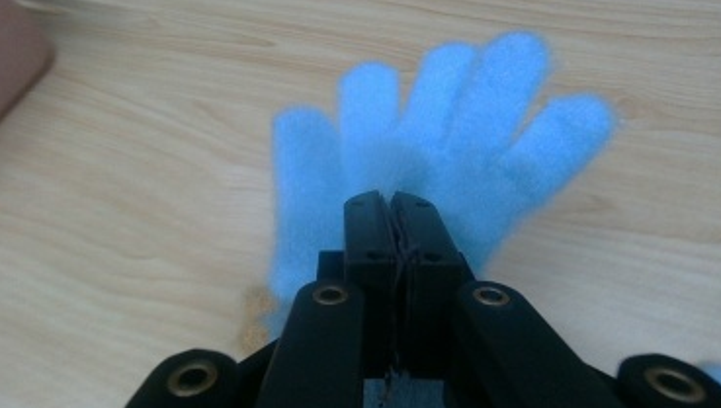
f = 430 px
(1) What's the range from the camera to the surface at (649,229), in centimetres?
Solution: 18.8 centimetres.
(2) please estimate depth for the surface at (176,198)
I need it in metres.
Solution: 0.219 metres.
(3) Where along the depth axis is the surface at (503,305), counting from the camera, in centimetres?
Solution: 7.0 centimetres.
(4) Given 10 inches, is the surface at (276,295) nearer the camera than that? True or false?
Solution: True.
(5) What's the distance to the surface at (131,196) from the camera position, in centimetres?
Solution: 22.2 centimetres.
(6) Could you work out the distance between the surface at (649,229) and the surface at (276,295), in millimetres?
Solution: 165 millimetres.
